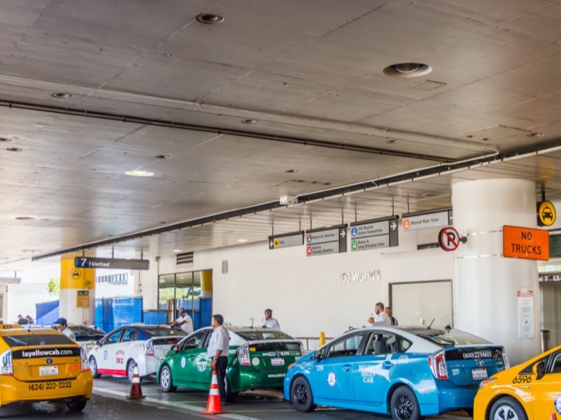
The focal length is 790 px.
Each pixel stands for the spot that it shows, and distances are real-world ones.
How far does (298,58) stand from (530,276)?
883 centimetres

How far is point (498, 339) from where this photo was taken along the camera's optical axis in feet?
51.5

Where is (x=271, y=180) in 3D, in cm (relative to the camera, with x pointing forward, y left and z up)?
(1800, 21, 68)

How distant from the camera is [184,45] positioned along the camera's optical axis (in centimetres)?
922

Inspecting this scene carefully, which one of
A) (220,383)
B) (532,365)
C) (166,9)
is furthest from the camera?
(220,383)

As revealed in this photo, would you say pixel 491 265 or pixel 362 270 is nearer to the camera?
pixel 491 265

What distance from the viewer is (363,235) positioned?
1960 centimetres

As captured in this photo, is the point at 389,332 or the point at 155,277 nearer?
the point at 389,332

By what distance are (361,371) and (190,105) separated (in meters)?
5.14

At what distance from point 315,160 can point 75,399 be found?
6426 mm

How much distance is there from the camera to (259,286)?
3146cm

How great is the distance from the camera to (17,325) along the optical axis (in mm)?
23408

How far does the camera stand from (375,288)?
25525 mm

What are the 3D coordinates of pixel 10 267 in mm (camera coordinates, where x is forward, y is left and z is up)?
(46818, 15904, -3427)

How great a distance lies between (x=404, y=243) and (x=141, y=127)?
13120 mm

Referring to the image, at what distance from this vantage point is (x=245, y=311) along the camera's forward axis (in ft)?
106

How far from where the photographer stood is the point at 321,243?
2117cm

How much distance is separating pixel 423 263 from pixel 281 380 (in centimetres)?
903

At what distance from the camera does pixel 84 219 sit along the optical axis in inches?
971

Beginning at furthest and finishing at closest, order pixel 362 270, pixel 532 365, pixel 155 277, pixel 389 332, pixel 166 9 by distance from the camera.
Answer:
1. pixel 155 277
2. pixel 362 270
3. pixel 389 332
4. pixel 532 365
5. pixel 166 9

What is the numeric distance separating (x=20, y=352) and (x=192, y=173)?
5.41 m

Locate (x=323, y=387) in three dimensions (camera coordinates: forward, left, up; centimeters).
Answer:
(1376, -77, -314)

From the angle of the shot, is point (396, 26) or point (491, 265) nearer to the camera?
point (396, 26)
